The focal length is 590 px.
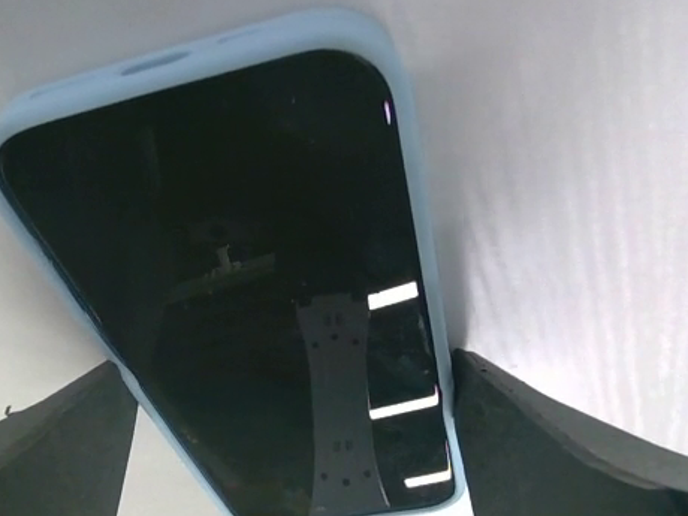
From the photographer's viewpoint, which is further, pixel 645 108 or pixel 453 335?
pixel 453 335

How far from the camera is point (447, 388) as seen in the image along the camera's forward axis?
0.459ft

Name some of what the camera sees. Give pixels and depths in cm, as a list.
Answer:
- light-blue-cased phone (222,271): 11.4 cm

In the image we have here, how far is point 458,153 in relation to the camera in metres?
0.114

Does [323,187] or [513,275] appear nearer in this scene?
[323,187]

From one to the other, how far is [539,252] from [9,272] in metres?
0.117

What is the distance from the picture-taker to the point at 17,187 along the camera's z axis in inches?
3.99

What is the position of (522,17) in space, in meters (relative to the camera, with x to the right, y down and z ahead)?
(0.029, -0.039, 0.098)

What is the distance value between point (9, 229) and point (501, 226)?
103 mm

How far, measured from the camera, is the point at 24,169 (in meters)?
0.099

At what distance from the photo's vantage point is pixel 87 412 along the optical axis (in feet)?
0.351

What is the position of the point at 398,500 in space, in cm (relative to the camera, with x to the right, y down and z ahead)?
(1.6, 7.0, 16.7)

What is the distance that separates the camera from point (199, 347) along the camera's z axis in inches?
4.99

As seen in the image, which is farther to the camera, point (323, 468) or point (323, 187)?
point (323, 468)

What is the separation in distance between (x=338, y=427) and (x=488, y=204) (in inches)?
2.58

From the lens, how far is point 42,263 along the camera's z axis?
0.367 feet

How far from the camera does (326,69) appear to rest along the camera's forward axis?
0.302 ft

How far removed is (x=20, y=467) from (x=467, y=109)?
94mm
